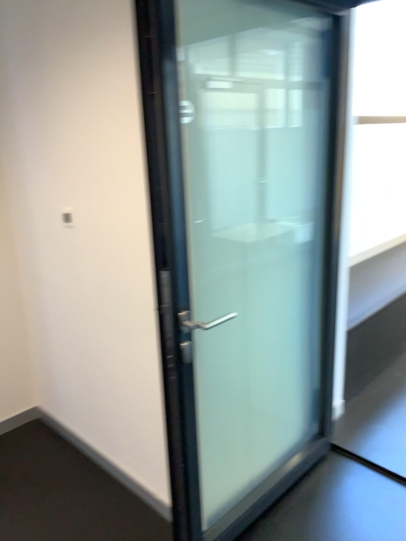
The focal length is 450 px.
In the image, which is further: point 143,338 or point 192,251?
point 143,338

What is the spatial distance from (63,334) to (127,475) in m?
0.75

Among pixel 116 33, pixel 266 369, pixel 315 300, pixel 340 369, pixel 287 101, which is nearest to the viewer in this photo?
pixel 116 33

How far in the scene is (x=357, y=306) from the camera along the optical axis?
2.75 meters

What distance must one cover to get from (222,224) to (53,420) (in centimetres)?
177

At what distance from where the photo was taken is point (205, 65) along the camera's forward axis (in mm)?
1406

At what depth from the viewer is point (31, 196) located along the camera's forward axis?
2.20m

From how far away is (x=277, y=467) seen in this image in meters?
2.00

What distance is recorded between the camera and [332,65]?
6.20 ft

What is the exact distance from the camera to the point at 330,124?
6.21 feet

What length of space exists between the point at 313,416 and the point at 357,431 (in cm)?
28

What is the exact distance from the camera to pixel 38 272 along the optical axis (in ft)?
7.72

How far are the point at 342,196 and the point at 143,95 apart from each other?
1.10 m

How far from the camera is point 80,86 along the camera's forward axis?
1.69m

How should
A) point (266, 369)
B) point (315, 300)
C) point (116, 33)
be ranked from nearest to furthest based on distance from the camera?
point (116, 33) < point (266, 369) < point (315, 300)

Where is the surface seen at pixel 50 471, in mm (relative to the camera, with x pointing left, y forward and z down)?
(764, 2279, 1045)

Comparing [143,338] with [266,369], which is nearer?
[143,338]

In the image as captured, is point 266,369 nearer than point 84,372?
Yes

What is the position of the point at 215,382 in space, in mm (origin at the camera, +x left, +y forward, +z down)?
(-52, 1718, 449)

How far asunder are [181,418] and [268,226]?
2.65ft

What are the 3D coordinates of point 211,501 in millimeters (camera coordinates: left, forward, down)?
(-37, 1780, 933)

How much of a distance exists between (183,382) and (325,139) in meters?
1.19

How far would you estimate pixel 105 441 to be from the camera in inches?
87.4
